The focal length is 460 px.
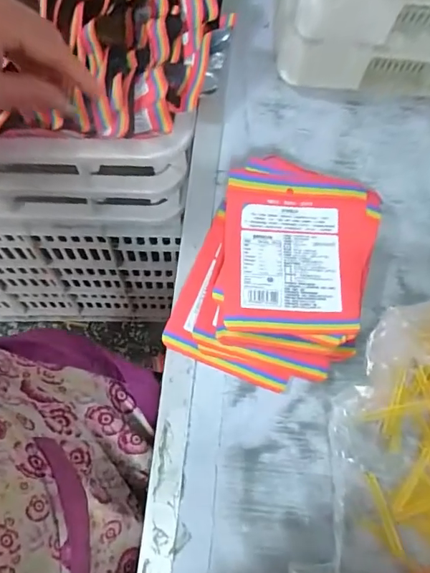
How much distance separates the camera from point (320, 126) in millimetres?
455

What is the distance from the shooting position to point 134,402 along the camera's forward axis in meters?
0.42

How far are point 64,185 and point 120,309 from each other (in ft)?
1.68

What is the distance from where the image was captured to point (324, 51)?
1.403 ft

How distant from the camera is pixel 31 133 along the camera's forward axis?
44.1 centimetres

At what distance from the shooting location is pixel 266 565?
316 millimetres

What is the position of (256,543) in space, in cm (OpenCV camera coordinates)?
(3.1, 19.1, 32.1)

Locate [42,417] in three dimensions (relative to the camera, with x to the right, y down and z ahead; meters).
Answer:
(-0.135, 0.103, 0.347)

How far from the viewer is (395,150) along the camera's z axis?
45.2 cm

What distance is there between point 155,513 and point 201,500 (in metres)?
0.04

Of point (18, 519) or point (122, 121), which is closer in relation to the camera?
point (18, 519)

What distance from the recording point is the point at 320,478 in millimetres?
342

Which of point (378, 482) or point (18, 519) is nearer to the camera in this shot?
point (18, 519)

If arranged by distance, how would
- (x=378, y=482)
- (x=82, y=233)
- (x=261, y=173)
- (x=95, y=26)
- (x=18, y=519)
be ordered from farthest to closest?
1. (x=82, y=233)
2. (x=95, y=26)
3. (x=261, y=173)
4. (x=378, y=482)
5. (x=18, y=519)

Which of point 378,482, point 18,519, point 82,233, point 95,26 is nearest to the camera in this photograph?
point 18,519

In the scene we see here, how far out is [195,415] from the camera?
0.35 m

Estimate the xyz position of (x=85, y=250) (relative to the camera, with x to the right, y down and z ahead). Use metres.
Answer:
(-0.206, -0.055, 0.738)

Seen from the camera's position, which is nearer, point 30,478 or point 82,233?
point 30,478

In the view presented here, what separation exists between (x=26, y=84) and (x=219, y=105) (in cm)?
18.4

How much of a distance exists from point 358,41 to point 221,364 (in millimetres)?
298

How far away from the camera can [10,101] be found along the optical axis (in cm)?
32.5

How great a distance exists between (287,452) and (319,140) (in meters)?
0.29

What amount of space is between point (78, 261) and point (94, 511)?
0.51 metres
